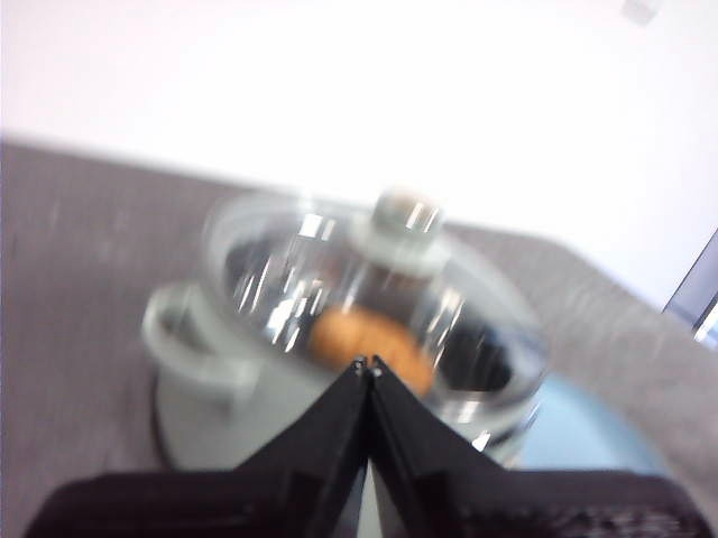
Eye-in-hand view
Input: The spot at (366, 341): how far in front of the fingers, along the direction the hand points?
Output: 0.197m
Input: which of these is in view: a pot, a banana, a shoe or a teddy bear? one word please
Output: pot
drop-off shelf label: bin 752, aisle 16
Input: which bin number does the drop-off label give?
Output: bin 752
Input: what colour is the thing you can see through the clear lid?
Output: orange
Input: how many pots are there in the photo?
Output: there is one pot.
